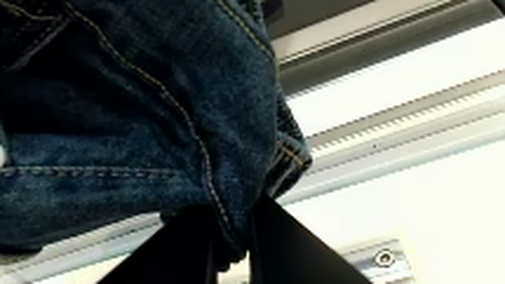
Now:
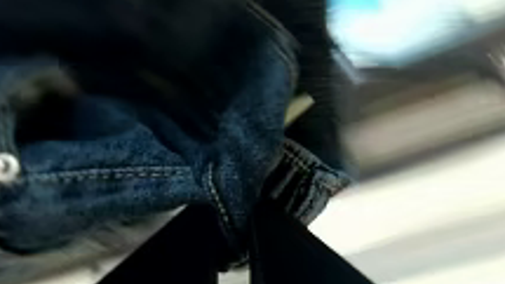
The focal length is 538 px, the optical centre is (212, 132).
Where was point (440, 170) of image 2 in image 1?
[366, 71]
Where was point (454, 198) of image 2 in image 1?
[382, 100]
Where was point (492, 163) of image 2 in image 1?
[420, 59]
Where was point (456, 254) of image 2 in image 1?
[385, 160]
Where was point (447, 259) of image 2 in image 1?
[376, 165]
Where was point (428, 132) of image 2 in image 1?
[352, 29]
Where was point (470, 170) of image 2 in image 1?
[398, 68]
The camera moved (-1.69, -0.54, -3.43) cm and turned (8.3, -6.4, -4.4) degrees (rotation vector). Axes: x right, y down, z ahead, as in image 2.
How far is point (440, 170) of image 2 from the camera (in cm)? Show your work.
Match in image 1: (366, 71)
Lens distortion: small
Without the rotation = (366, 71) rotated by (-8.3, 6.4, 4.4) degrees = (434, 163)
Shift in y = 163 - 170 = -7 px, too small to triangulate
Depth by eye ≈ 27.7 cm
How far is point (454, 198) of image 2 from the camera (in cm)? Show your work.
Match in image 1: (382, 100)
Lens distortion: small
Without the rotation = (382, 100) rotated by (-8.3, 6.4, 4.4) degrees = (451, 195)
Shift in x = 451 - 454 = -3 px, too small to triangulate
Depth by eye ≈ 28.2 cm
